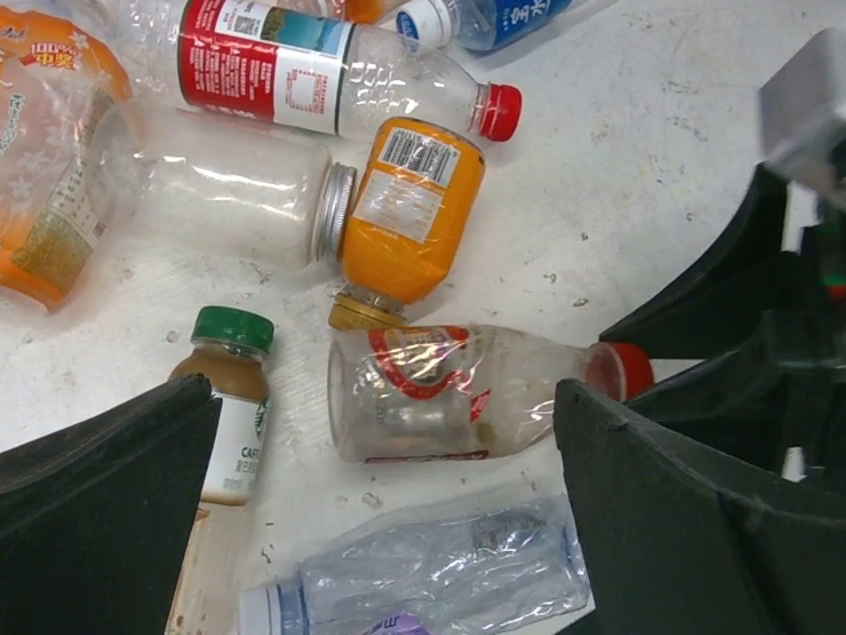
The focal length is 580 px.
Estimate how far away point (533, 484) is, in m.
0.330
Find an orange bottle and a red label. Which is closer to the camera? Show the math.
Orange bottle: pixel (422, 180), depth ≈ 28.6 cm
Red label: pixel (418, 354), depth ≈ 24.0 cm
Comparison: 24.0 < 28.6
Answer: red label
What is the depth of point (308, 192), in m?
0.287
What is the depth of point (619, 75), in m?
0.404
